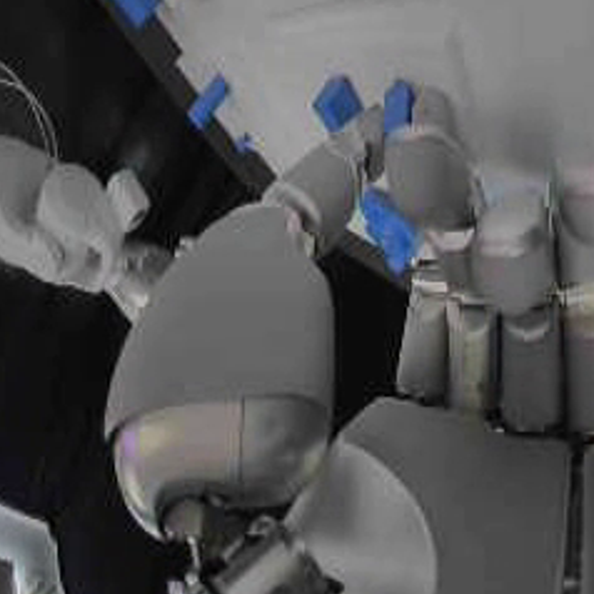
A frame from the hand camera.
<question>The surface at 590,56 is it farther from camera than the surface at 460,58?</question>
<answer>no</answer>
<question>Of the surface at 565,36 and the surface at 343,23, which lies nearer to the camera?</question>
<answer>The surface at 565,36 is closest.</answer>
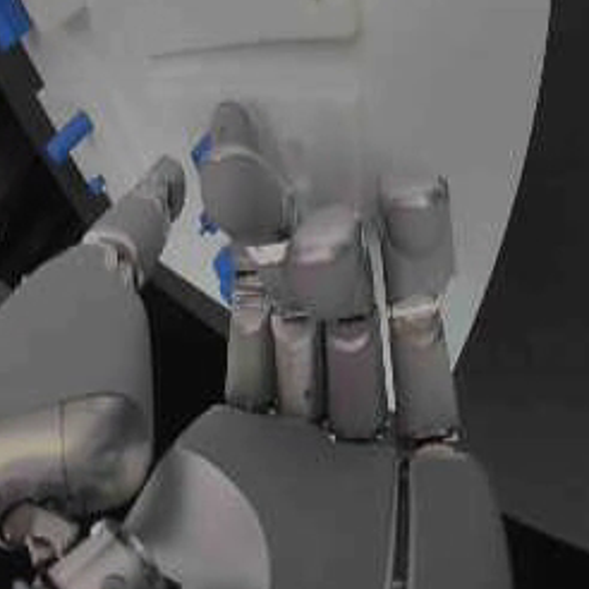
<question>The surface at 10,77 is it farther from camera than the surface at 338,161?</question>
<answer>yes</answer>
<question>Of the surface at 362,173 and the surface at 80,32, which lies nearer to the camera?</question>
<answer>The surface at 362,173 is closest.</answer>
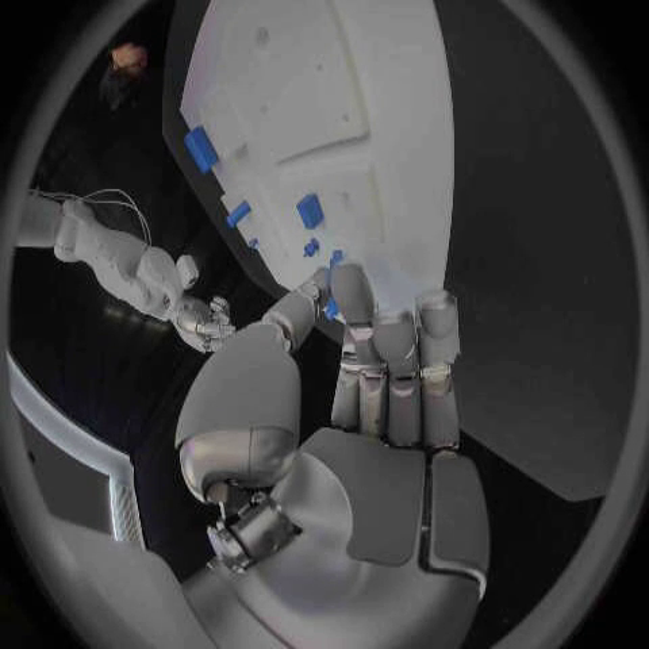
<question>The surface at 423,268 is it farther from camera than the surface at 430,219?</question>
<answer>yes</answer>
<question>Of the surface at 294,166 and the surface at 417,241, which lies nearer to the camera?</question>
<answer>The surface at 417,241 is closest.</answer>
